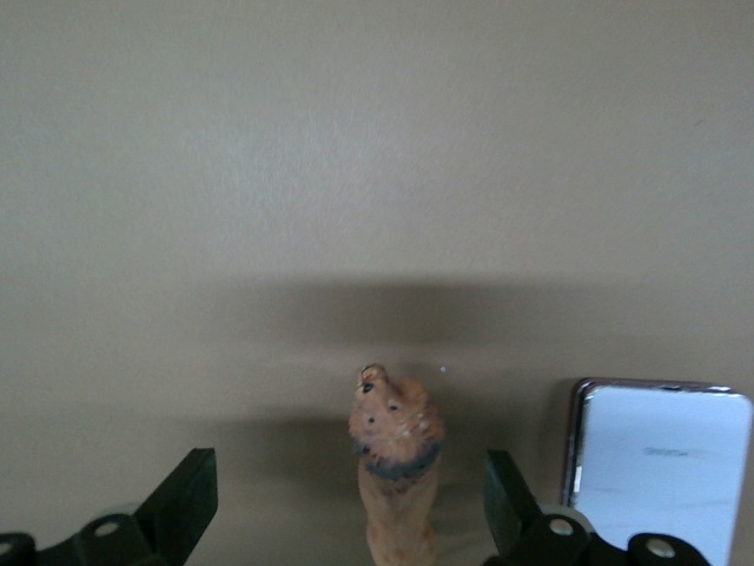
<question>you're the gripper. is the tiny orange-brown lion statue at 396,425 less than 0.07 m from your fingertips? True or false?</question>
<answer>true</answer>
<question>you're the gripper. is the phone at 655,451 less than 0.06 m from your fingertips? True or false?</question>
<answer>false</answer>
